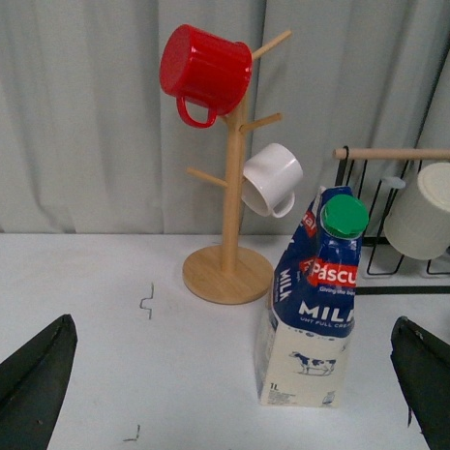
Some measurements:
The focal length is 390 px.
<question>To list the cup after the green cap seen at (x=345, y=213) when naming things across the image from one edge to the other, which edge, right or left, do you begin at?</question>
<answer>Right.</answer>
<question>In a horizontally flipped copy of this photo, which side would the green cap seen at (x=345, y=213) be on compared with the cup, left or right?</question>
<answer>Left.</answer>
<question>To drag a selection box from the center of the green cap seen at (x=345, y=213) to the center of the cup in top-origin pixel coordinates, would the y displacement be negative or positive?</question>
<answer>Negative.</answer>
<question>A horizontal line sweeps up the photo from the bottom edge. Which of the cup or the green cap seen at (x=345, y=213) does it touch first?</question>
<answer>The green cap.</answer>
